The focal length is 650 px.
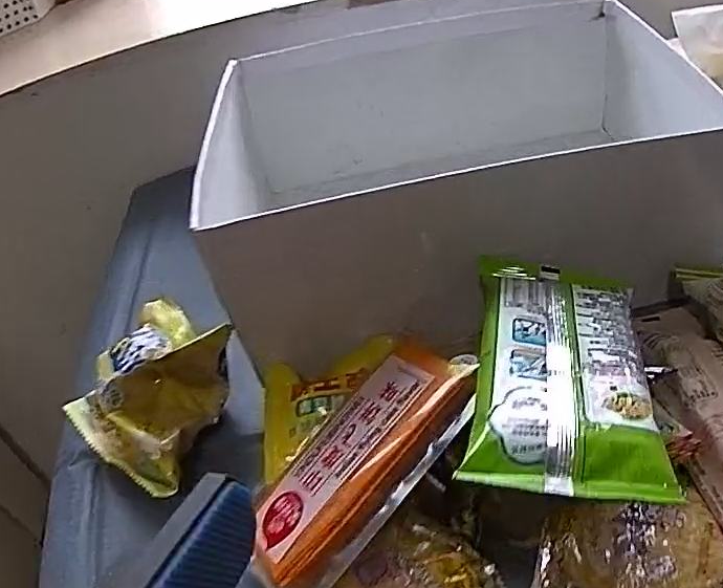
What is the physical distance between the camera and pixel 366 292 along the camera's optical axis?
1.078 ft

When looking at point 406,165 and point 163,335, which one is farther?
point 406,165

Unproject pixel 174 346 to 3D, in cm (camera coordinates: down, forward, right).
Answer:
(2.9, 35.2, -10.6)

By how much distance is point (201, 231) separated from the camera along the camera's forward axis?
0.293m

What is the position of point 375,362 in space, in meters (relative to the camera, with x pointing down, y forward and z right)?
(0.036, 0.342, 0.007)

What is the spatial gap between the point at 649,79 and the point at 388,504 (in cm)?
32.7

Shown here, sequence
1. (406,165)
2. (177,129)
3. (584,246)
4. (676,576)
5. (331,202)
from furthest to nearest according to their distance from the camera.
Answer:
1. (177,129)
2. (406,165)
3. (584,246)
4. (331,202)
5. (676,576)

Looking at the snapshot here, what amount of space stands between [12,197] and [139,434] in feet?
1.305

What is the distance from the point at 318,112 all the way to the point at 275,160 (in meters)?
0.052

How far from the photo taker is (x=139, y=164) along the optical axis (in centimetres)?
57.6

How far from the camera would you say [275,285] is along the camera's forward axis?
1.047 ft

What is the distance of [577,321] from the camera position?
0.267 metres

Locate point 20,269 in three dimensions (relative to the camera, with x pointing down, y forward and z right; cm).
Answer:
(-2.5, 64.5, -38.5)

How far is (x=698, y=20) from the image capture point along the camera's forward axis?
39.7cm

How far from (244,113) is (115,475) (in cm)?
25.8

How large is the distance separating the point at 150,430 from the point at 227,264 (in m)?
0.098

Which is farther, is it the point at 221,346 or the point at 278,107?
the point at 278,107

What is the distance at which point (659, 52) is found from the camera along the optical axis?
1.198 ft

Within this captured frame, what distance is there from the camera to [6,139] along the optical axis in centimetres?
54.4

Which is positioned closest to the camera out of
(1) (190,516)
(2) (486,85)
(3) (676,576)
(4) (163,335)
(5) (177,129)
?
(1) (190,516)

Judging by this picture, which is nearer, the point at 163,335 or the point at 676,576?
the point at 676,576

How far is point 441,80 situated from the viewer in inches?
18.18

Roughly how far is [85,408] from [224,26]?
0.318 metres
